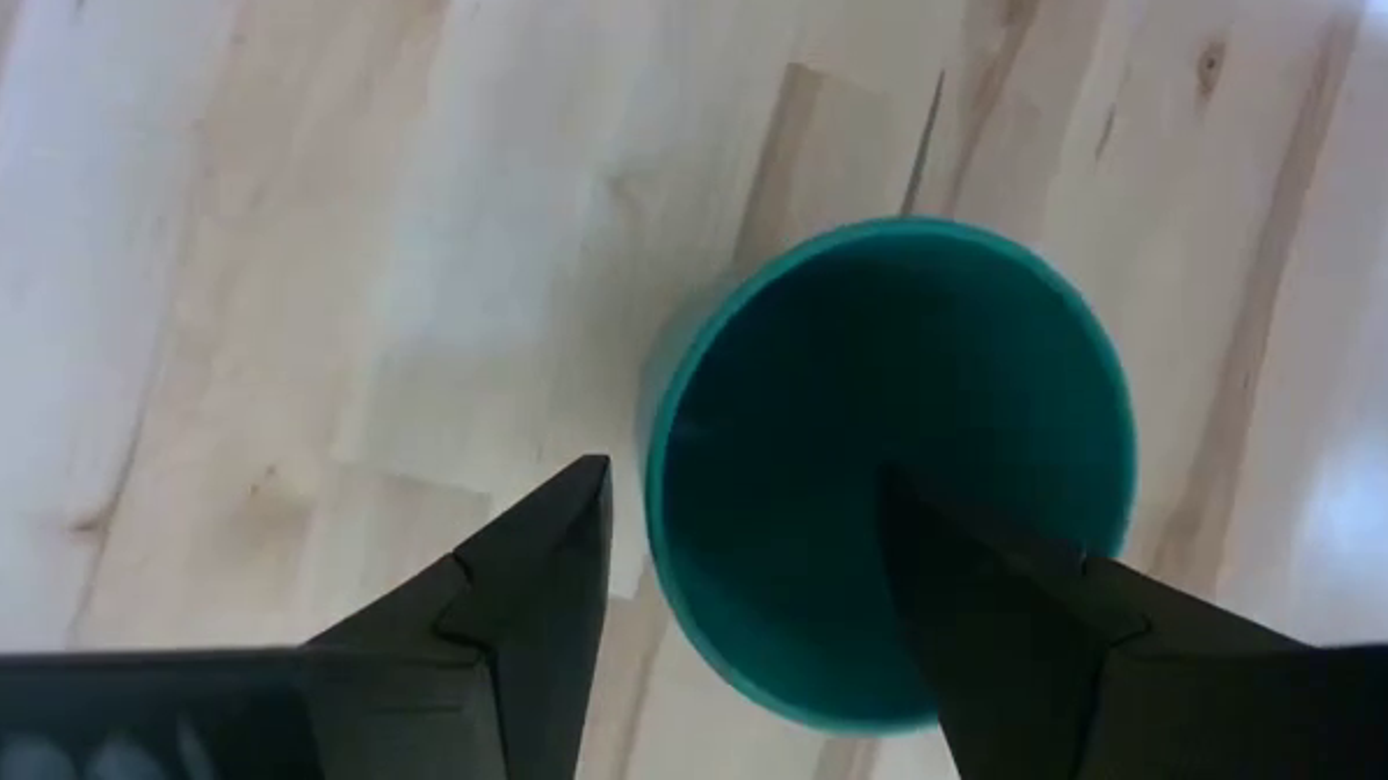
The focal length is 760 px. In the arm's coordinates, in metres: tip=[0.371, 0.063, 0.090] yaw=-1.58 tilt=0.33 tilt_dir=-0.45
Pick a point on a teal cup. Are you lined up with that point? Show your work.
Teal cup: at (801, 409)
Going straight down, the gripper lands at: (683, 411)
Offset right in the picture ≈ 0.031 m
Offset up in the picture ≈ 0.000 m
Picture right, in the arm's axes = (cos(yaw), sin(yaw)) = (cos(-1.58), sin(-1.58)) = (-0.009, -1.000)
Picture up, in the arm's axes = (-sin(yaw), cos(yaw)) = (1.000, -0.009)
Move = offset right × picture right + offset up × picture up = 0.031 × (-0.009, -1.000) + 0.000 × (1.000, -0.009) = (0.000, -0.031) m
Target = tip + move = (0.371, 0.063) + (0.000, -0.031) = (0.371, 0.032) m
Length of the move = √(0.000² + (-0.031)²) = 0.031 m
Lined up (within 0.02 m)? 0.031 ≥ 0.02, so no
